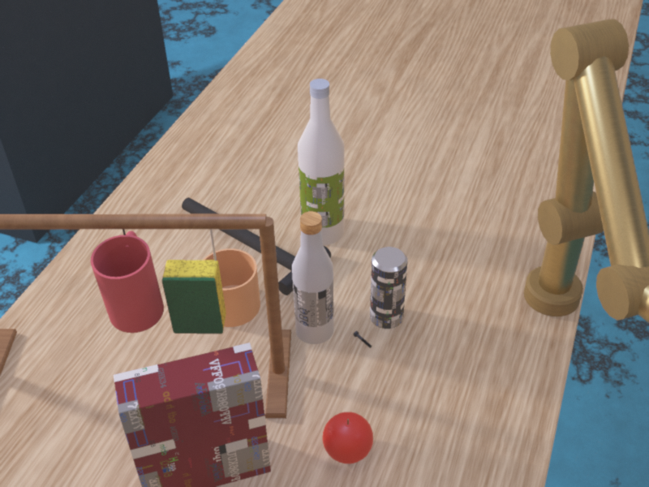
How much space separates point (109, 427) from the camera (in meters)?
1.15

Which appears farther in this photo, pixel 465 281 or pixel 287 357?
pixel 465 281

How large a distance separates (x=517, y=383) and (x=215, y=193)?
0.66 m

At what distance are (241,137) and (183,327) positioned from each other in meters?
0.66

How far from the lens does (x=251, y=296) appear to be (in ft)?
4.16

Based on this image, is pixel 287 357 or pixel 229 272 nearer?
pixel 287 357

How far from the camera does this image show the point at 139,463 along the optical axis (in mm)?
998

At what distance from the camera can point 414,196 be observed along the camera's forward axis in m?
1.51

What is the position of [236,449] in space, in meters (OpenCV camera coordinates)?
(-0.112, 0.262, 1.038)

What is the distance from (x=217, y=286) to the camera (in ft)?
3.46

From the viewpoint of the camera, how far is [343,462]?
1.08 m

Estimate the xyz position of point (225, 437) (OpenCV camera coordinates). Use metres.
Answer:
(-0.123, 0.240, 1.013)

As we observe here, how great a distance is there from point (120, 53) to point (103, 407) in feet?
5.30

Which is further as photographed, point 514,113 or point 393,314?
point 514,113

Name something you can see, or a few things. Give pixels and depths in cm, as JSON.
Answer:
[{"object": "bottle", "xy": [322, 165], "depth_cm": 130.4}]

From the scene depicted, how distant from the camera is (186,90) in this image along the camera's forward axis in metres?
2.94

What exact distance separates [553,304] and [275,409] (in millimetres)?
463

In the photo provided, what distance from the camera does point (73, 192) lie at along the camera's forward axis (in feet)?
8.09
